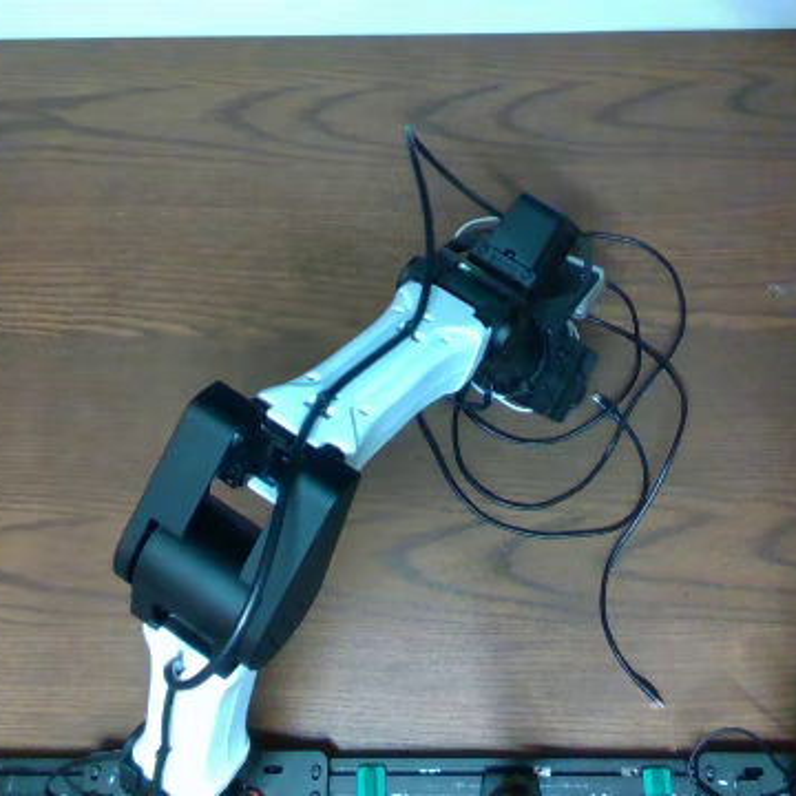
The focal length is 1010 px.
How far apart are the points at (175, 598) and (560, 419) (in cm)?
39.5
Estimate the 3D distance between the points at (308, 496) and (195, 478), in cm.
6.0
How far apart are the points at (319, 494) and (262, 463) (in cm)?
5.7
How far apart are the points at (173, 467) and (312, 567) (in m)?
0.085
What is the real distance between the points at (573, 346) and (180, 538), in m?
0.399
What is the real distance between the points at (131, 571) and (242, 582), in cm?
6.4
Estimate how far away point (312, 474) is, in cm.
48.1
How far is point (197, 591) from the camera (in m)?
0.501
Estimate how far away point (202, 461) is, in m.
0.493
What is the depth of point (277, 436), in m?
0.503
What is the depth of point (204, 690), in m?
0.558
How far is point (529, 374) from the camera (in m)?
0.791
